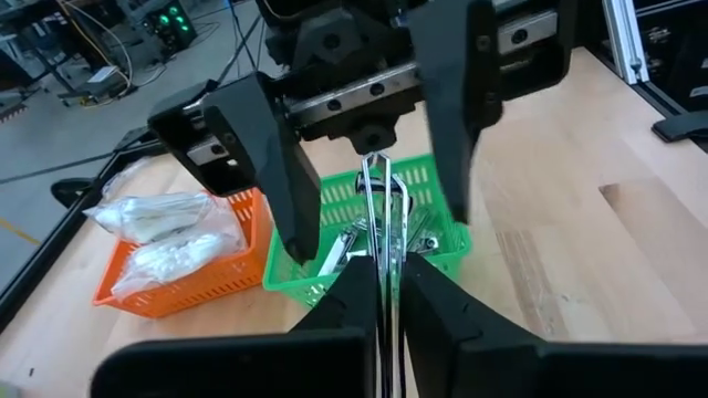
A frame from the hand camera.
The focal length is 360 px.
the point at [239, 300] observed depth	337 millimeters.
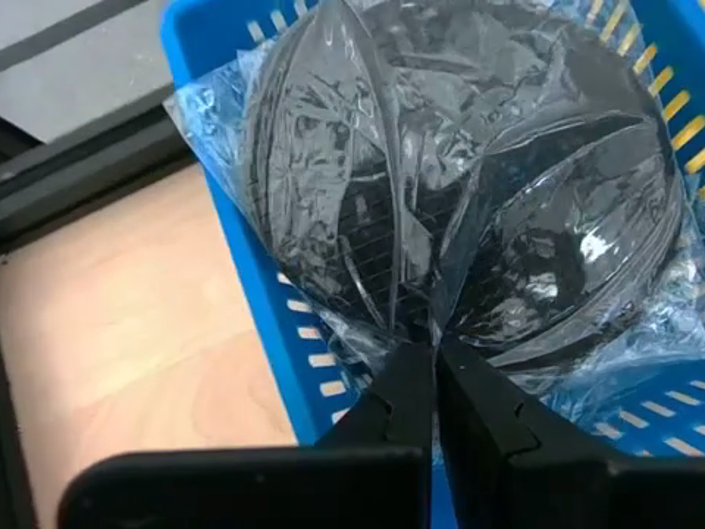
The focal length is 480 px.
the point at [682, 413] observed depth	109 millimeters.
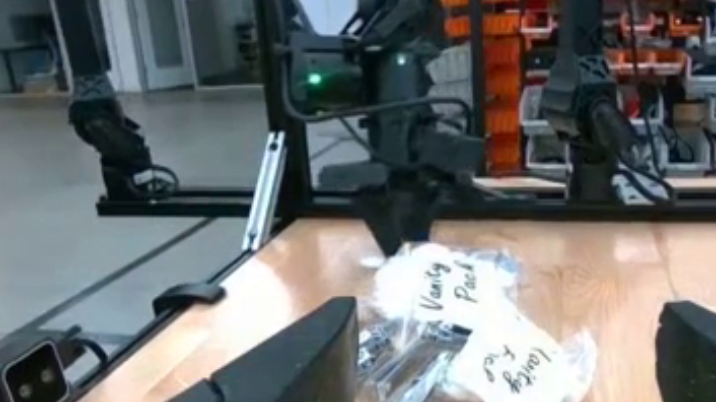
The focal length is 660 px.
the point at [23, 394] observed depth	417 millimeters.
